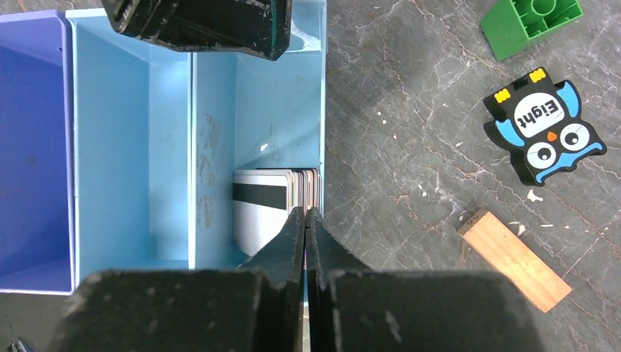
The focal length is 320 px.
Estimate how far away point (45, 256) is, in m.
0.231
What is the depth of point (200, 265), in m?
0.185
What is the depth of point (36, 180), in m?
0.236
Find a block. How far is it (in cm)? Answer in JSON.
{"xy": [499, 246], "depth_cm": 21.4}
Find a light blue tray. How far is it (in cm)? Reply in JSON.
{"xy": [188, 116], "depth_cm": 18.0}
